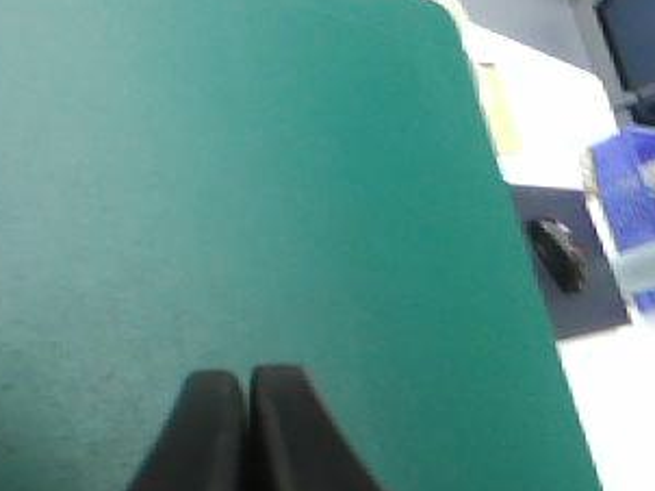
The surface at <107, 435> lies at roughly 51.2 cm from the camera.
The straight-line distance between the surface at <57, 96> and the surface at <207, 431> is 48.8 cm.
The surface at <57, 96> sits 56.0 cm from the camera.
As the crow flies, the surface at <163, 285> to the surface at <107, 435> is 9.8 cm.
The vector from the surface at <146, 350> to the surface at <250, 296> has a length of 10.3 cm.
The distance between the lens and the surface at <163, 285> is 58.1 cm.
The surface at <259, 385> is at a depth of 11.4 cm.
